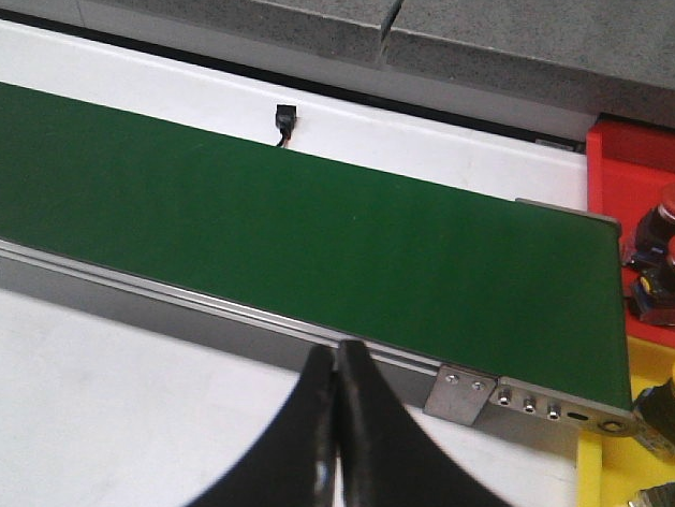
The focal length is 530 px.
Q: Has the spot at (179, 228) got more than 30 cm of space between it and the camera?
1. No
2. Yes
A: 2
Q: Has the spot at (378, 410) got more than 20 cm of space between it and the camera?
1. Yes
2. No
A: 2
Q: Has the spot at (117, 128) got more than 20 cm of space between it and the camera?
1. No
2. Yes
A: 2
